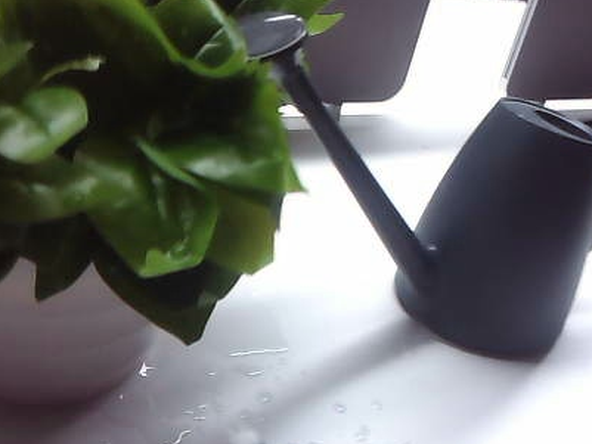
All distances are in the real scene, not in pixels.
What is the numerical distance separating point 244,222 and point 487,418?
0.288 meters

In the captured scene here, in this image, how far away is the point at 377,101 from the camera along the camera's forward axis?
0.870 meters

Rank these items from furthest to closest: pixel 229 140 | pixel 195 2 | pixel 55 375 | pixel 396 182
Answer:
pixel 396 182 → pixel 55 375 → pixel 195 2 → pixel 229 140

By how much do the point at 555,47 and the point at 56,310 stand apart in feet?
2.867

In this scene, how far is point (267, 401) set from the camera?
1.385ft

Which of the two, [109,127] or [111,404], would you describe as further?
[111,404]

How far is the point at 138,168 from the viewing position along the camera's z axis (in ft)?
0.754

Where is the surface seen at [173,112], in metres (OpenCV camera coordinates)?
(-0.046, -0.041, 0.254)

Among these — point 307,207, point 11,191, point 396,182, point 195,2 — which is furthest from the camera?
point 396,182

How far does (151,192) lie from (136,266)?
2.6 cm

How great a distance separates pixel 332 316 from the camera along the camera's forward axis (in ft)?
1.671

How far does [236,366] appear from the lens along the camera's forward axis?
44.5 centimetres

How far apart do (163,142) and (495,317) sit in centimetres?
32.9

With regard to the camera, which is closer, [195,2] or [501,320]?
[195,2]

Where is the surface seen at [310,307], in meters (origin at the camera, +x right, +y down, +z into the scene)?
(0.011, 0.065, 0.513)

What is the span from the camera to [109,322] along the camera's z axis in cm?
36.0

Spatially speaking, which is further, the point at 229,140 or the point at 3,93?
the point at 229,140

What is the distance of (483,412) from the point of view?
1.474 ft

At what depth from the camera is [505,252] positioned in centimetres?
46.9

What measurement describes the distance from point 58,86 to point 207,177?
2.17 inches

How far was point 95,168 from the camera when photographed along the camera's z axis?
22.4 centimetres

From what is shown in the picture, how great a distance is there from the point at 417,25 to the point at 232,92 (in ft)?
2.108

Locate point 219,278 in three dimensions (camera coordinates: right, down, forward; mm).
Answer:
(-28, 21, 250)
